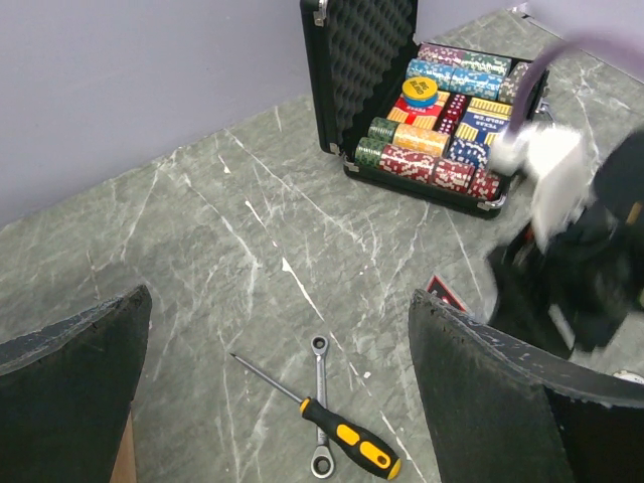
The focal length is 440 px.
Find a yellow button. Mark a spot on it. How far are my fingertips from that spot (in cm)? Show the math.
Where the fingertips would meet: pixel (278, 295), depth ≈ 14.9 cm
Yellow button: pixel (421, 86), depth ≈ 63.9 cm
Forward = object depth - fingertip depth = 63.9 - 14.9 = 49.0 cm
Right of the fingertips ≈ 18.9 cm
Down from the fingertips ≈ -25.1 cm
Total distance = √(forward² + right² + down²) = √(49.0² + 18.9² + (-25.1)²) = 58.2 cm
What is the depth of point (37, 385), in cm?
8.2
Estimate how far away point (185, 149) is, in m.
0.681
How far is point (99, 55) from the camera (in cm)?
53.9
